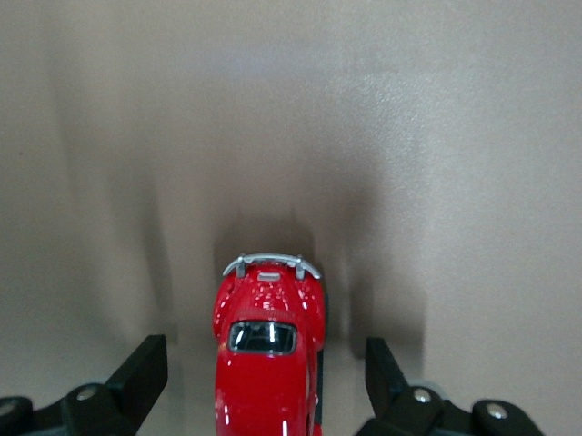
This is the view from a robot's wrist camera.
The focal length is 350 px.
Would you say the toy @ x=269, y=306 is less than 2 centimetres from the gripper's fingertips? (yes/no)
No

